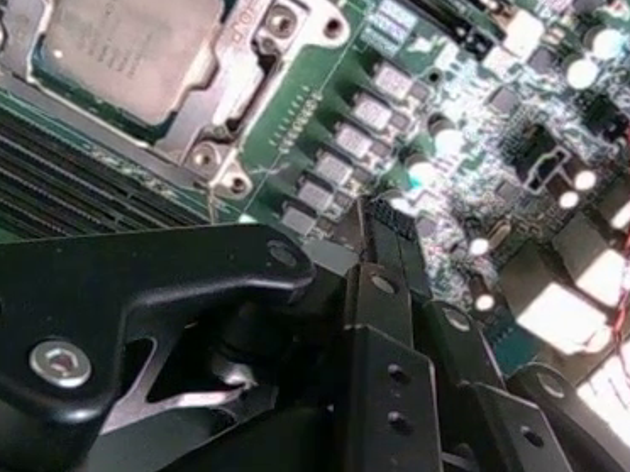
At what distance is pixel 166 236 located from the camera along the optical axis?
0.345 ft

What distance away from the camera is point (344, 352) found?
96 mm

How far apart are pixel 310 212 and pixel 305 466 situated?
13.9 cm

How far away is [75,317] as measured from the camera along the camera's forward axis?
0.080m

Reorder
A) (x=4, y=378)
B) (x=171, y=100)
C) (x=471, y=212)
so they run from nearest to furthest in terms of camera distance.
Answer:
(x=4, y=378)
(x=171, y=100)
(x=471, y=212)

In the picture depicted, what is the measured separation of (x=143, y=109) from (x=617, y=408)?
0.159 metres

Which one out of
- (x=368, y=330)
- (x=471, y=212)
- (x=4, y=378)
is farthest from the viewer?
(x=471, y=212)

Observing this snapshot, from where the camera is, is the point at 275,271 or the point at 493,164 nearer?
the point at 275,271

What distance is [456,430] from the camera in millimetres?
100

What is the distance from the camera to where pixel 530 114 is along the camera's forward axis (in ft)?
0.661

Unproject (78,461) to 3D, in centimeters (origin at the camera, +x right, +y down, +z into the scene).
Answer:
(-2.7, 2.5, 7.4)

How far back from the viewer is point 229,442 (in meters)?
0.078

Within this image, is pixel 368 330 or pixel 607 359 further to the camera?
pixel 607 359

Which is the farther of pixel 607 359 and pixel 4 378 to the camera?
pixel 607 359

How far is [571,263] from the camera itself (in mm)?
203

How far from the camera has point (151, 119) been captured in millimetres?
197

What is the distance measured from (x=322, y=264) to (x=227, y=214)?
9.8cm

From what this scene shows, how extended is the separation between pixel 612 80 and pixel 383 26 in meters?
0.068

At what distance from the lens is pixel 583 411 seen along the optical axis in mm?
116

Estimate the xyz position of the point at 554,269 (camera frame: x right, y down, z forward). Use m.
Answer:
(0.073, 0.010, 0.202)

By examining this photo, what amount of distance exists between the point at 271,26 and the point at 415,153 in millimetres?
57

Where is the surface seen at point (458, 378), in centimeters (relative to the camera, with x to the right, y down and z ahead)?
(2.3, 2.3, 10.7)

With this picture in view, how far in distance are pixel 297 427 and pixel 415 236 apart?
8.0 cm
